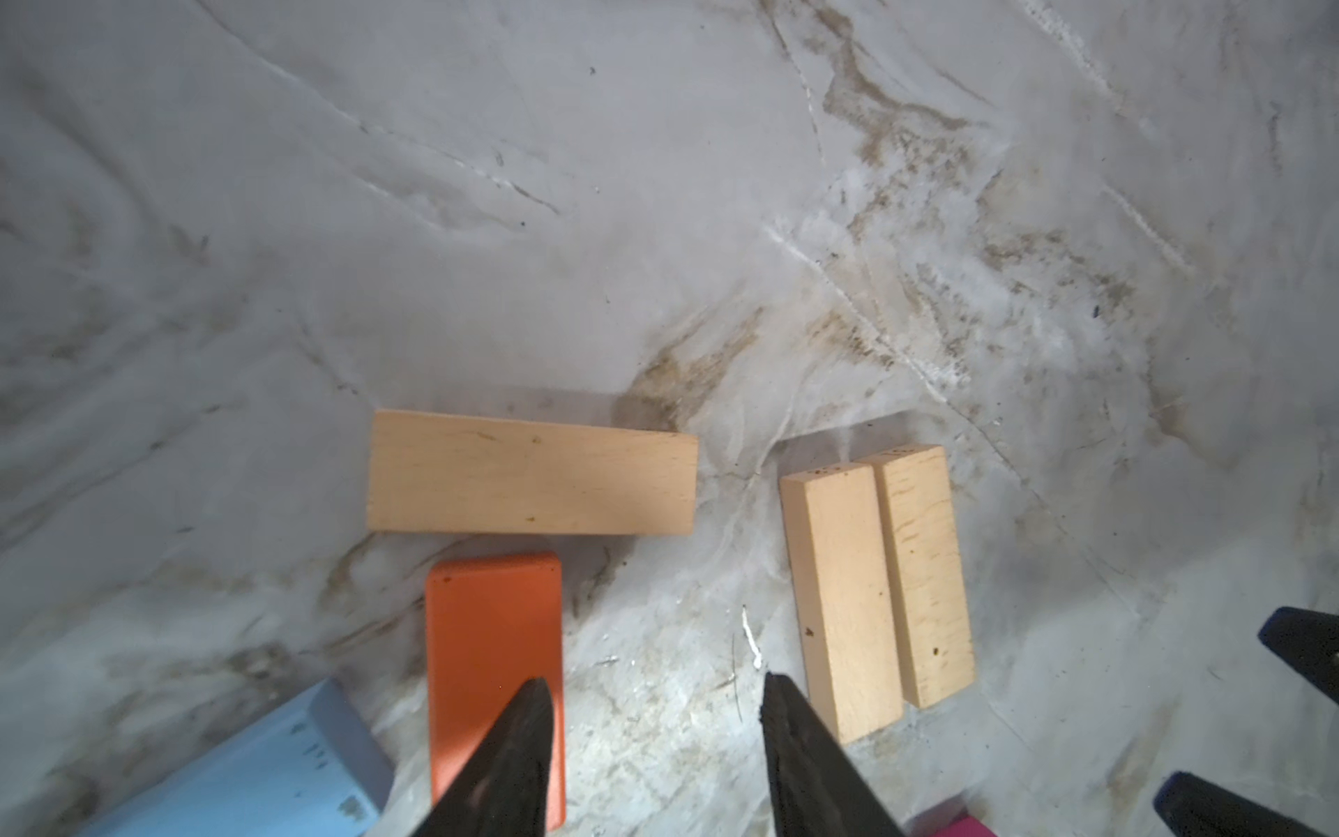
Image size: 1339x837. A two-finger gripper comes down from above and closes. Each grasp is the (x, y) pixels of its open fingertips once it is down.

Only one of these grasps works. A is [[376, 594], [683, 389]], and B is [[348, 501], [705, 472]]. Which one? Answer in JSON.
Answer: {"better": "B", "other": "blocked"}

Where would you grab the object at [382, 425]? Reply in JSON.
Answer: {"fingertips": [[348, 441], [701, 515]]}

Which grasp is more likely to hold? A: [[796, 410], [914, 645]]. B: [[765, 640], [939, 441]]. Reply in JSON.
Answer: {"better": "B", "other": "finger_hits_object"}

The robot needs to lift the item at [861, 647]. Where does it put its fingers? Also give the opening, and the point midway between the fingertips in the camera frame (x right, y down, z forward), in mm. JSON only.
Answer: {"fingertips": [[757, 596], [955, 504]], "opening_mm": 82, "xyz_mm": [66, 33, 154]}

